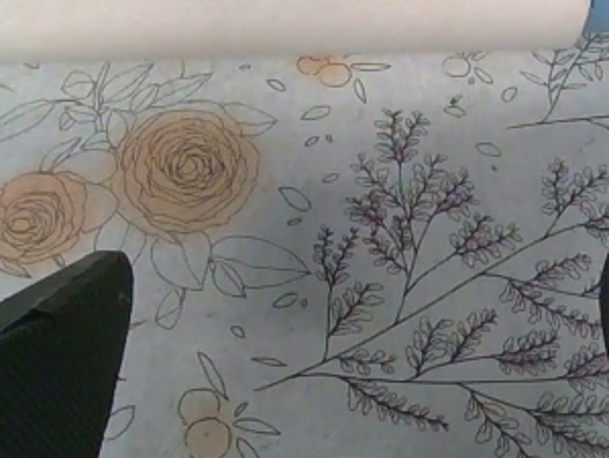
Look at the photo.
Looking at this photo, what's the depth of the spot at pixel 273,448?
=> 18.4 centimeters
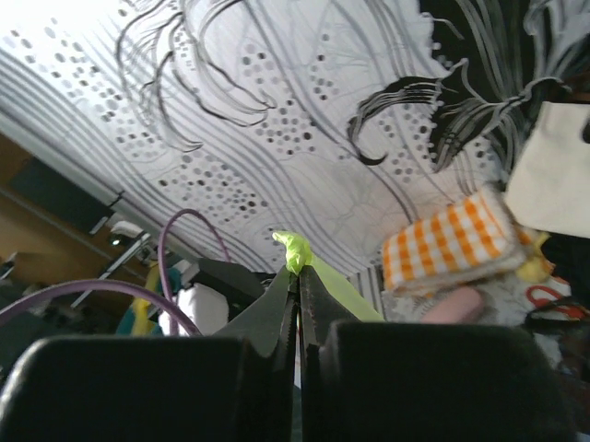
Looking at this photo, what's the depth of the spot at pixel 409,290?
=> 70.4 centimeters
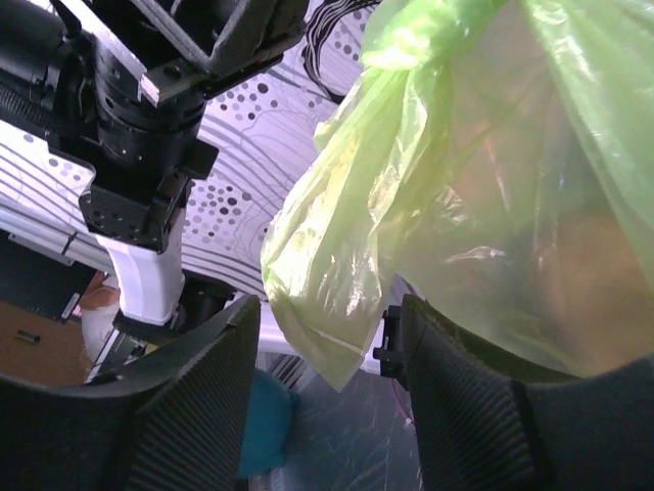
Looking at this photo, what's the depth of the spot at pixel 94,187?
=> 26.1 centimeters
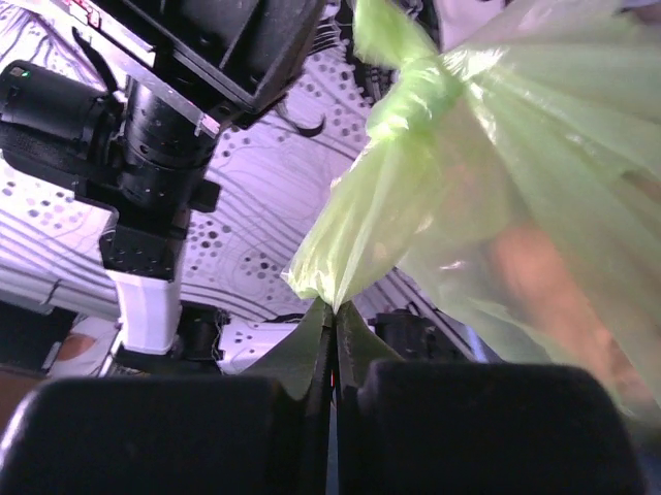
Looking at this photo, what's the depth of the spot at pixel 117,113?
=> 26.4 centimeters
